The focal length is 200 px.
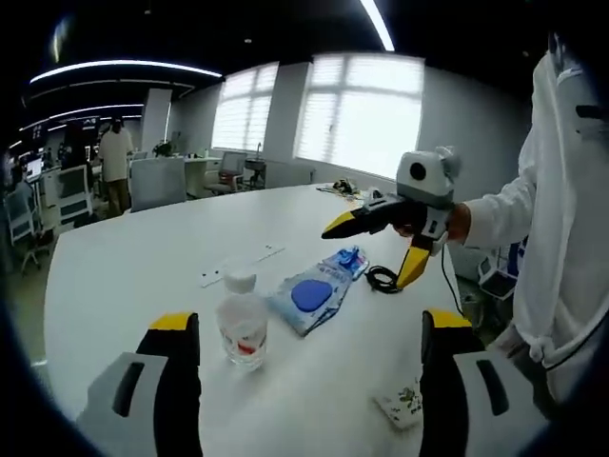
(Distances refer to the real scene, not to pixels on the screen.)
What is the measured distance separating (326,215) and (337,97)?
228.9 cm

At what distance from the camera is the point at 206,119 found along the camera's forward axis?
393.0 cm

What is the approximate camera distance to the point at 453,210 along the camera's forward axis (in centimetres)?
23.3

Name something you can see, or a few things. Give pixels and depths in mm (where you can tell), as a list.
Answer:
- coiled black cable [383,279]
- clear water bottle [242,319]
- small patterned packet [402,404]
- tabletop [143,276]: 337 mm
- white sleeve [504,214]

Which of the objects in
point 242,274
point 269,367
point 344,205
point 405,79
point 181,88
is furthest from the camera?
point 181,88

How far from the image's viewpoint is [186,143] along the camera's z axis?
14.853ft

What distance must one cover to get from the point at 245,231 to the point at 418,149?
2254mm

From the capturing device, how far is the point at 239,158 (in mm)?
2919

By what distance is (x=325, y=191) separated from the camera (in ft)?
5.224

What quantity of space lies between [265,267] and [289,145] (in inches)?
110.21

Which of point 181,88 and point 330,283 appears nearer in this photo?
point 330,283

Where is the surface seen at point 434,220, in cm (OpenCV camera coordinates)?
(14.7, -0.7, 20.6)

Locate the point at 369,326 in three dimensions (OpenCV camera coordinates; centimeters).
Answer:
(11.9, 20.2, 35.9)

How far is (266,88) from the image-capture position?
116.35 inches

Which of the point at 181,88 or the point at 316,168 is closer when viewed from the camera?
the point at 316,168

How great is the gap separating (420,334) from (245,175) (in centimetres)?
323.2

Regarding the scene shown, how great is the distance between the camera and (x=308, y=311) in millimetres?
371

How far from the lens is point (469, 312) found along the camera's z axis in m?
1.411
